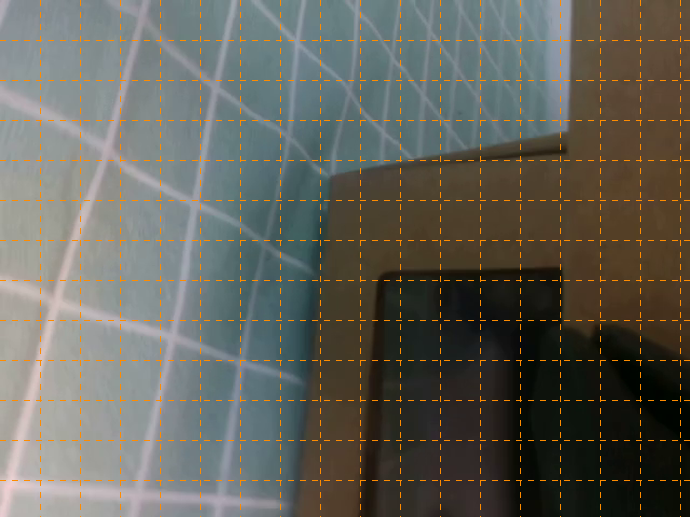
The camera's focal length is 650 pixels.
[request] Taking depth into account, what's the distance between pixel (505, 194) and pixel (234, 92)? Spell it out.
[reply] one hundred nineteen millimetres
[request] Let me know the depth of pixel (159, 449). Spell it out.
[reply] two hundred twenty-four millimetres
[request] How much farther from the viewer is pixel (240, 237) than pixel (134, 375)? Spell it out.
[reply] fifty-one millimetres
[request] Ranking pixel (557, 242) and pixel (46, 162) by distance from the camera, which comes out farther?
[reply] pixel (557, 242)
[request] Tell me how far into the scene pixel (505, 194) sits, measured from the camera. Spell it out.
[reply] two hundred forty-five millimetres
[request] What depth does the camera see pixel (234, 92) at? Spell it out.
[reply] two hundred seventy-three millimetres
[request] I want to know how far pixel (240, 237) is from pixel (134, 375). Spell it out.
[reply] seventy-five millimetres
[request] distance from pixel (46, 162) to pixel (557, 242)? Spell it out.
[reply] one hundred seventy millimetres
